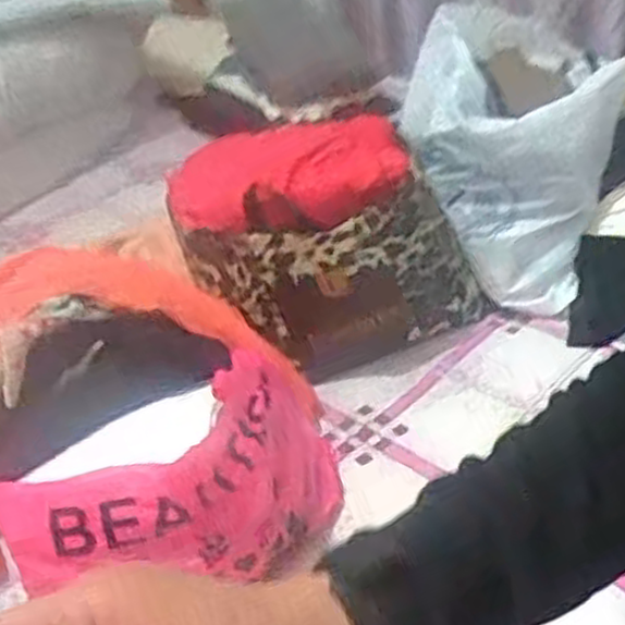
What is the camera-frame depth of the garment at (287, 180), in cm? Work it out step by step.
Edges: (166, 196), (410, 163)
Actual size across the line of sight: about 35.3 cm
Apparent size = sqrt((410 - 166)^2 + (196 - 163)^2) = 246 px
Focal length: about 850 px
Depth = focal length * actual size / apparent size = 850 * 35.3 / 246 = 122.0 cm
